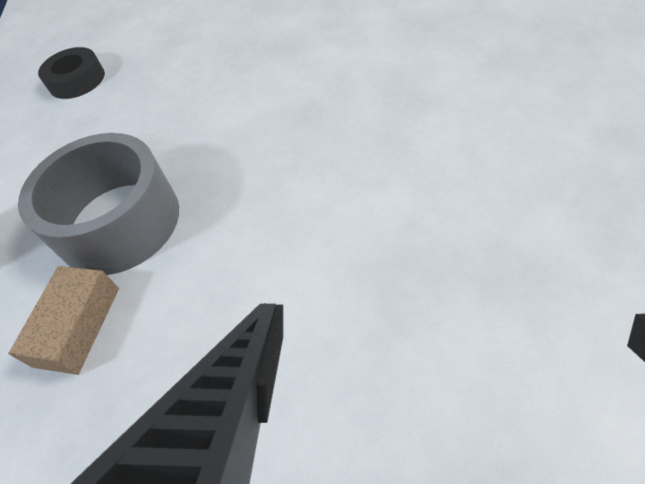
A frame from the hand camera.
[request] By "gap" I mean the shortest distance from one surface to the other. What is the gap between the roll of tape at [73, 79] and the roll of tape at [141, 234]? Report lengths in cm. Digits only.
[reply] 13.5
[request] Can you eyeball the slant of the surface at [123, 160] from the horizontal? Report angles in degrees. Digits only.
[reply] 90
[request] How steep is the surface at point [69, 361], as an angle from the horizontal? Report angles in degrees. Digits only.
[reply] 90
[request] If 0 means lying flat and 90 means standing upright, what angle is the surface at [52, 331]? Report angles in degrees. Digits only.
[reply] 0
